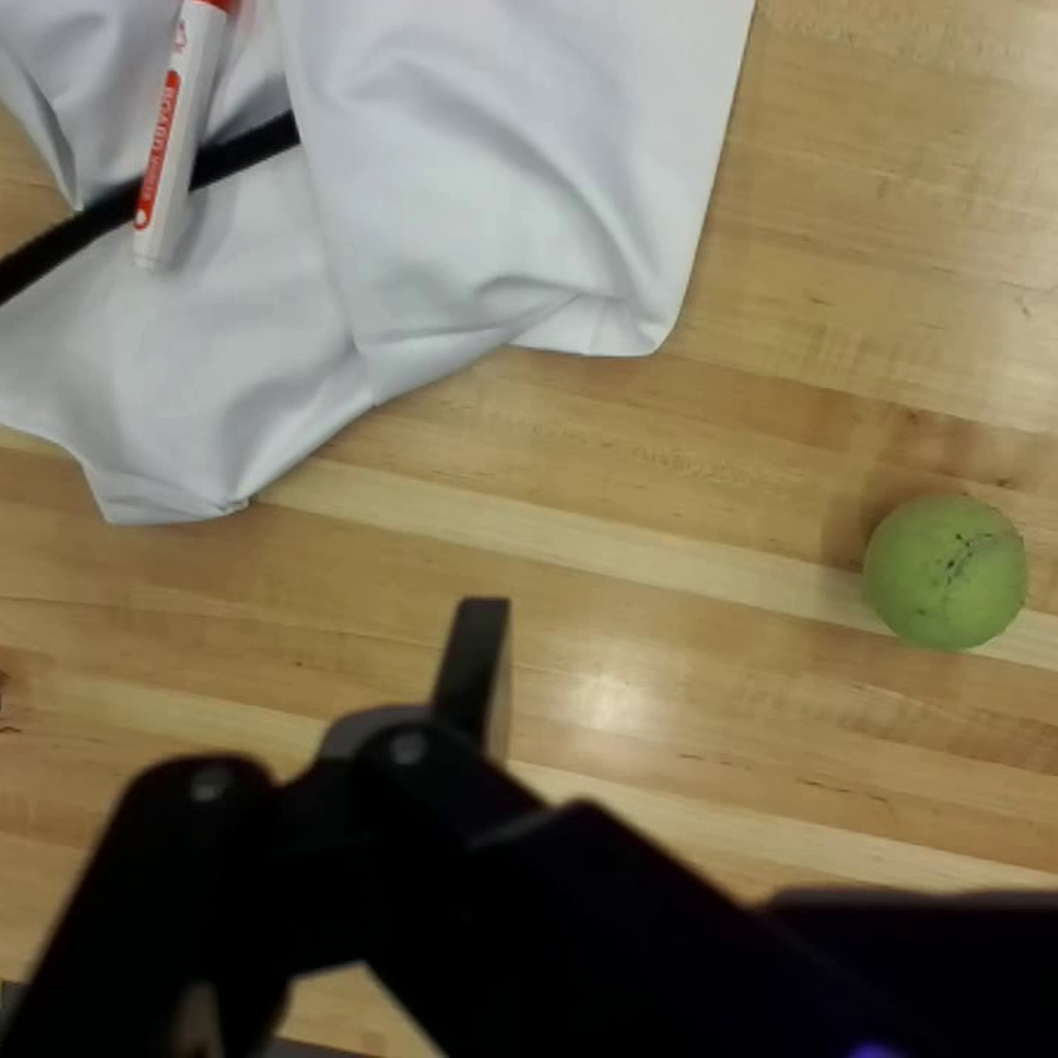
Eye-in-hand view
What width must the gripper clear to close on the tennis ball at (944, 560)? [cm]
6.3 cm
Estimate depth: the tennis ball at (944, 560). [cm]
42.2 cm
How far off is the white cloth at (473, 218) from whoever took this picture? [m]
0.407 m
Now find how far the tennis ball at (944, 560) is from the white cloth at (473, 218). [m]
0.224 m
